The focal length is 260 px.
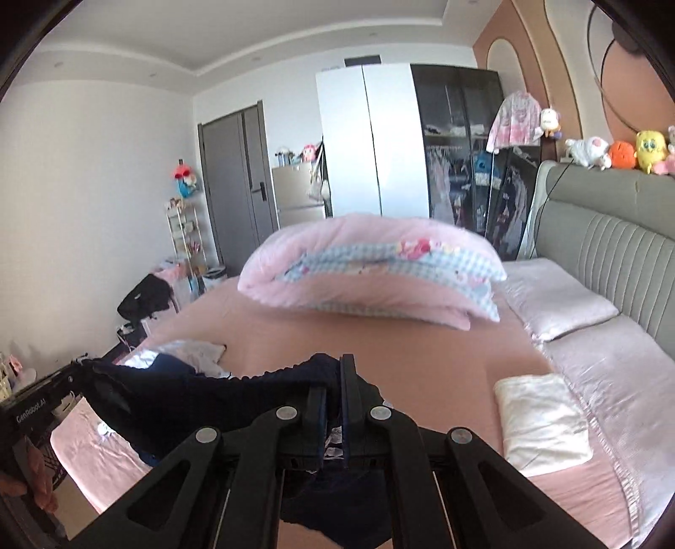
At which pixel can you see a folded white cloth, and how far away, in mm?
(542,422), 352 mm

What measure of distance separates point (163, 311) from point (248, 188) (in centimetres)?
156.6

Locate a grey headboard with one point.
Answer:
(611, 245)

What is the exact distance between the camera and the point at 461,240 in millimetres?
763

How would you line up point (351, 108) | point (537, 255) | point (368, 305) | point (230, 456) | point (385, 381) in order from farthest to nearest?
point (351, 108)
point (537, 255)
point (368, 305)
point (385, 381)
point (230, 456)

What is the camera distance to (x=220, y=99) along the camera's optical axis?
7.057ft

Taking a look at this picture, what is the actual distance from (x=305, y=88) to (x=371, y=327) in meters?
2.476

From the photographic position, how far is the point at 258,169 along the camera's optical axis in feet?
8.103

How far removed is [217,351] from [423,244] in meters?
0.743

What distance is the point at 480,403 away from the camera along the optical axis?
0.495 m

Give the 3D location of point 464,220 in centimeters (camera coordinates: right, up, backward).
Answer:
(106.6, 60.8, -196.5)

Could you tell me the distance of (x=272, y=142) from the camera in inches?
90.37

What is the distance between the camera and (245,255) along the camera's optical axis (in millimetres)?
2917

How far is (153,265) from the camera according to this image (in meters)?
2.011

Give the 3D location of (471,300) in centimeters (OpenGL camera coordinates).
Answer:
(41.1, -2.6, -73.6)

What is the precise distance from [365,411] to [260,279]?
35.18 inches

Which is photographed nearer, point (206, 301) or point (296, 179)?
point (206, 301)

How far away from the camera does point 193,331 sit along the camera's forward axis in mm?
958

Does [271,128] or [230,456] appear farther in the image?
[271,128]
